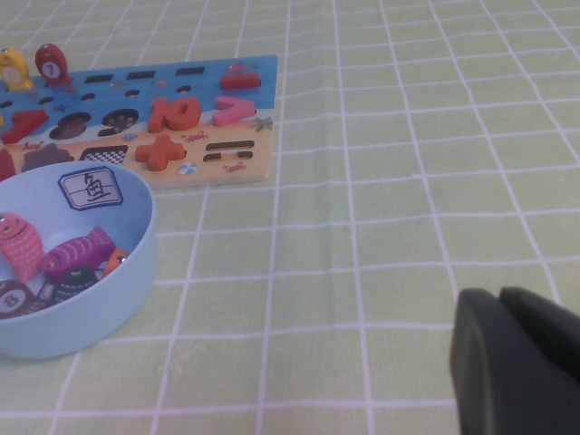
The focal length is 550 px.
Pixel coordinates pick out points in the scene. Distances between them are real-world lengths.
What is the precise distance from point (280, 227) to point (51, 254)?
13.3cm

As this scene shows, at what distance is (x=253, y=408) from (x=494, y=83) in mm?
319

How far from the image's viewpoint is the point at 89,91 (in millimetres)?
490

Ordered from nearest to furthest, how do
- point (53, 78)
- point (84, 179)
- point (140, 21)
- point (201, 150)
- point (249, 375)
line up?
point (249, 375) < point (84, 179) < point (201, 150) < point (53, 78) < point (140, 21)

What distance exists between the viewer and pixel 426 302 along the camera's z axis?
27.9 centimetres

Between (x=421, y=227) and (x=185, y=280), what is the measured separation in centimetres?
14.0

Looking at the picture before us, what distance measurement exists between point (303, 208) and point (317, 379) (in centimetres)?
12.3

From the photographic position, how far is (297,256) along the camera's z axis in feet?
1.03

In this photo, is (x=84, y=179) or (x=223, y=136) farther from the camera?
(x=223, y=136)

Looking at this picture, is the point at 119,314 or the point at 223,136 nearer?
the point at 119,314

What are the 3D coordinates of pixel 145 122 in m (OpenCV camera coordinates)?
(-0.109, -0.080, 0.438)

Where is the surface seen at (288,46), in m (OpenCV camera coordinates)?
(0.006, -0.169, 0.523)

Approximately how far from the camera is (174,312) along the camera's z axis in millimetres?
294

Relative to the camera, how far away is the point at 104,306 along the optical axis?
0.872 feet

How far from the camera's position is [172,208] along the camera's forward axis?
0.36 m

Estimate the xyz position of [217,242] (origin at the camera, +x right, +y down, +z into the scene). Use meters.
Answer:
(-0.040, 0.011, 0.331)

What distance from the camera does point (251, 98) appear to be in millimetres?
452

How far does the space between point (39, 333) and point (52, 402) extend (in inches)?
1.38

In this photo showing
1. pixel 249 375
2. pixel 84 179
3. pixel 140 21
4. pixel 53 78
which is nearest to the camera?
pixel 249 375

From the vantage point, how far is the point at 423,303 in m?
0.28

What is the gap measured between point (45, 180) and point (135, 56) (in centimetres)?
25.8

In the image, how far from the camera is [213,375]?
0.26m

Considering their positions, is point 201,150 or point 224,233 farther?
point 201,150
